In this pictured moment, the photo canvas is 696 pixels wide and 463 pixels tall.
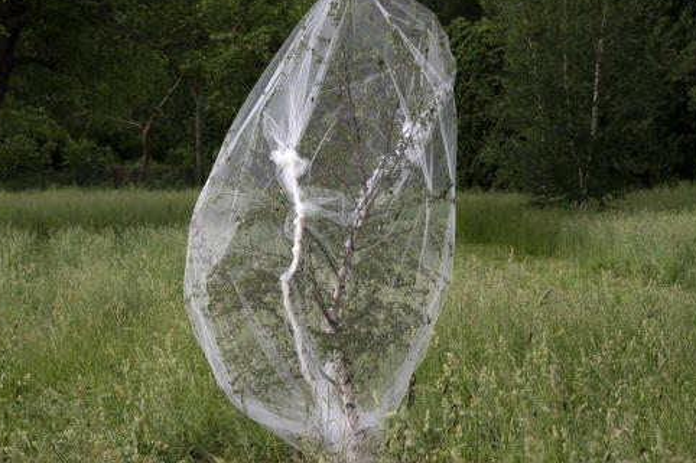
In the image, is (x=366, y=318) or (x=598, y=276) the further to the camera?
(x=598, y=276)

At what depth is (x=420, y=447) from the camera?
9.13 feet

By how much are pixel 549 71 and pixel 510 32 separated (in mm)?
1553

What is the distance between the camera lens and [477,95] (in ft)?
84.4

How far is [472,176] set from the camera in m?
27.9

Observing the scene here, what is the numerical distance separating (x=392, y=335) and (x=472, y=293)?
9.70 ft

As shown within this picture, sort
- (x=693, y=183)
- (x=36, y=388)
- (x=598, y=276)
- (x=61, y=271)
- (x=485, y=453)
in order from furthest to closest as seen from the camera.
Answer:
(x=693, y=183)
(x=598, y=276)
(x=61, y=271)
(x=36, y=388)
(x=485, y=453)

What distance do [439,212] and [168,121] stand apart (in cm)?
3254

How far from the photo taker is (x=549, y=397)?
3.77m

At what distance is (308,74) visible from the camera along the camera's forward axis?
3509 millimetres

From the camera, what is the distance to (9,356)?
15.9ft

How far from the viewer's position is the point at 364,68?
11.7 ft

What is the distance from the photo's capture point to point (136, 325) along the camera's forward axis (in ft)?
18.8

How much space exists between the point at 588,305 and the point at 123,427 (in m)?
3.60

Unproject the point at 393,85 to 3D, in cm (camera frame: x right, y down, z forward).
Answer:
(20, -65, 355)

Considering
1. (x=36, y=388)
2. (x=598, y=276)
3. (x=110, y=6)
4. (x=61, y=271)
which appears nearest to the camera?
(x=36, y=388)

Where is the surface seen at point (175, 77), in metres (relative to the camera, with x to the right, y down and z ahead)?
(-3.86, -3.44, 17.42)

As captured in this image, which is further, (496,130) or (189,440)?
(496,130)

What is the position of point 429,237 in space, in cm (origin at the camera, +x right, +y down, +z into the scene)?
(36, 3, 353)

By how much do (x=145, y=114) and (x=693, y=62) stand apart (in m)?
20.3

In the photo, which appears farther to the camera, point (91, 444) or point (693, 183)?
point (693, 183)

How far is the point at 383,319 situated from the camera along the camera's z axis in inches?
137

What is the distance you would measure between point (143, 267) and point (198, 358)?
362cm
